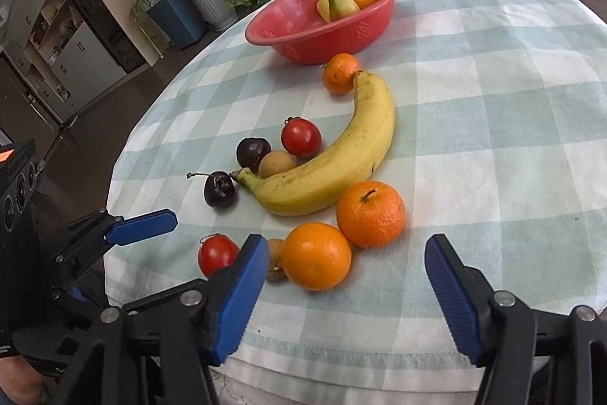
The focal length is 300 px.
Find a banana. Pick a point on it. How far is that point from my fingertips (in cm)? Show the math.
Where the fingertips would meet: at (347, 245), depth: about 12.9 cm
Banana: at (309, 188), depth: about 18.3 cm
Forward = object depth - fingertip depth = 18.3 - 12.9 = 5.4 cm
Right of the fingertips: about -2.3 cm
Down from the fingertips: about -2.1 cm
Straight-line distance = sqrt(forward^2 + right^2 + down^2) = sqrt(5.4^2 + (-2.3)^2 + (-2.1)^2) = 6.2 cm
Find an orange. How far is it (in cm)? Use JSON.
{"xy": [315, 254], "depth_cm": 14.6}
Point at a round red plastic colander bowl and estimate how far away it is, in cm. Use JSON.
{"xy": [290, 24], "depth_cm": 37.2}
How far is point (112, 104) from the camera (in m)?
2.530
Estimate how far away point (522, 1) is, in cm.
28.0
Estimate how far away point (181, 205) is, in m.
0.258
